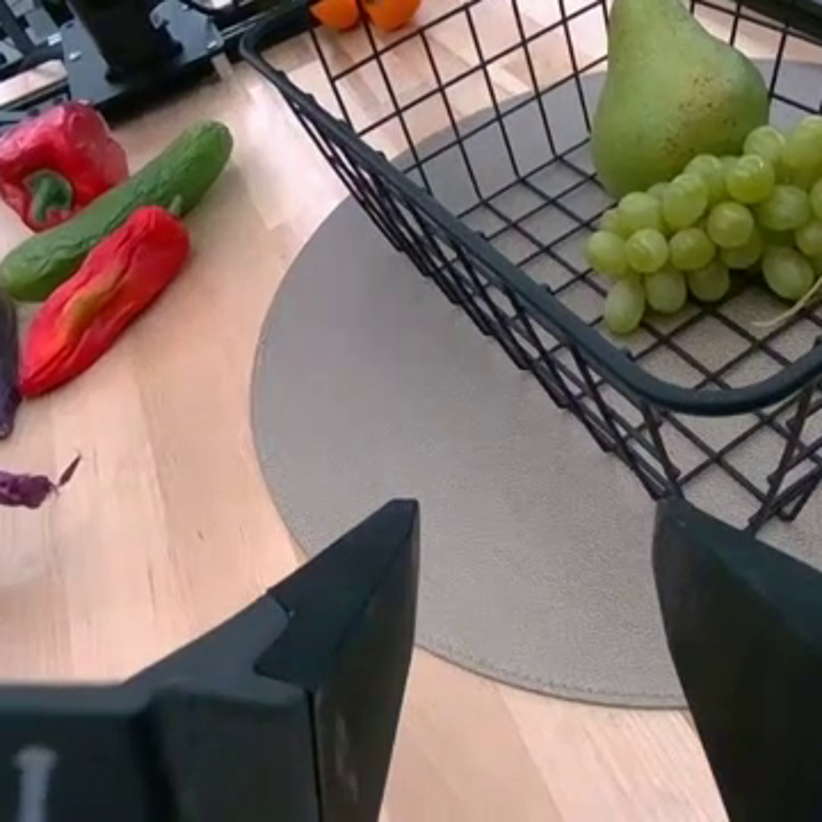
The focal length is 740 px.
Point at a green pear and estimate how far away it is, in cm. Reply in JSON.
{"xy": [686, 94], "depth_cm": 28.2}
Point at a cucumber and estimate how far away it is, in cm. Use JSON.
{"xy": [179, 174], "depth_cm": 44.2}
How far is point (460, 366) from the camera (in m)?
0.319
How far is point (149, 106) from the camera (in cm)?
58.7
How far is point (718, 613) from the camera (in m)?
0.082
